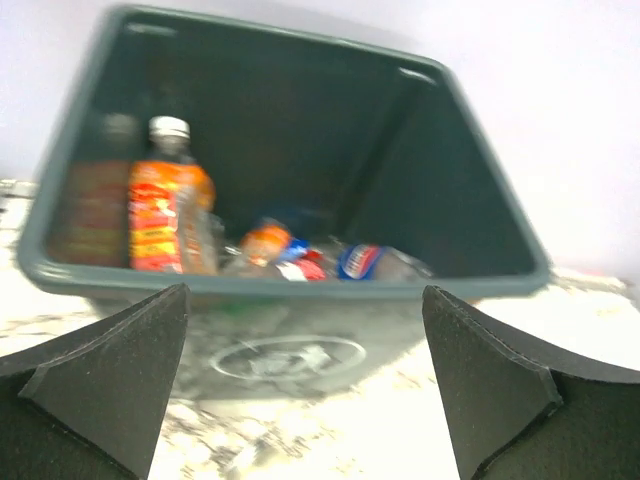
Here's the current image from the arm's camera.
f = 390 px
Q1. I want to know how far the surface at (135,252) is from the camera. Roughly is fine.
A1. The surface at (135,252) is at a depth of 0.34 m.

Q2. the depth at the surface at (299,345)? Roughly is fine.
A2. The z-distance from the camera to the surface at (299,345) is 0.30 m.

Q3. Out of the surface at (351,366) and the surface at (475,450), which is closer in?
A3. In the depth comparison of the surface at (351,366) and the surface at (475,450), the closer one is the surface at (475,450).

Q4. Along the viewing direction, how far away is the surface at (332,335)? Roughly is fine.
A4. The surface at (332,335) lies at roughly 0.29 m from the camera.

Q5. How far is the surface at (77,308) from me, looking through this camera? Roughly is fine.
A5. From the look of it, the surface at (77,308) is 0.50 m from the camera.

